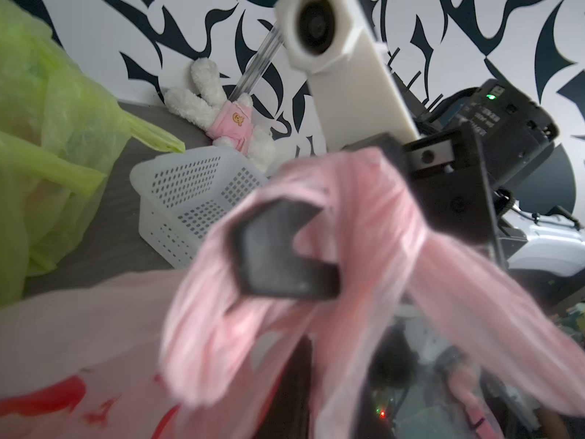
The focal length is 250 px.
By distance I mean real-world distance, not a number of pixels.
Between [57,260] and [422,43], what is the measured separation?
31.42 inches

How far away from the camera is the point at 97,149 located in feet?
0.931

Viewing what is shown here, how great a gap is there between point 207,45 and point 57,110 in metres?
0.502

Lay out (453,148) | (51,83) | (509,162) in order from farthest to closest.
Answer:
(51,83) > (509,162) > (453,148)

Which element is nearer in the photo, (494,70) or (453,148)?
(453,148)

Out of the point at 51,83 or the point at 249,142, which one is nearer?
the point at 51,83

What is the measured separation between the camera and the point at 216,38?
0.641m

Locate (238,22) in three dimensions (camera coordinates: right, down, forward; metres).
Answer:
(-0.138, -0.483, 0.643)

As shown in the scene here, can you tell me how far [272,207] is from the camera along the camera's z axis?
58 mm

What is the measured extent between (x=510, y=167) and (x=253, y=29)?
2.513 ft

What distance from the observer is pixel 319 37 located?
11.0 centimetres

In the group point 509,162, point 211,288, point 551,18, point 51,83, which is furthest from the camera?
point 551,18

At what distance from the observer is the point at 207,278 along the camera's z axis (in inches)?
1.96

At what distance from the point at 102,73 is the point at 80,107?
1.207ft

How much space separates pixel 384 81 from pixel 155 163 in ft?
1.127

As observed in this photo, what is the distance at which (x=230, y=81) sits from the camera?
0.782m

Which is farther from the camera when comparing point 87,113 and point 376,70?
point 87,113

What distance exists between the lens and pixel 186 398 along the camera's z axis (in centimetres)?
5.2

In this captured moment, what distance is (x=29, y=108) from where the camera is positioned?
24.4cm

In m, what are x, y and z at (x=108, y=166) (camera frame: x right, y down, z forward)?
(-0.203, -0.057, 0.297)

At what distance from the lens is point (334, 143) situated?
0.132 meters

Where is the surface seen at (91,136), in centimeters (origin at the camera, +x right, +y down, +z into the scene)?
(-20.7, -8.1, 27.7)

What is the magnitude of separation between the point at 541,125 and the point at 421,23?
635mm
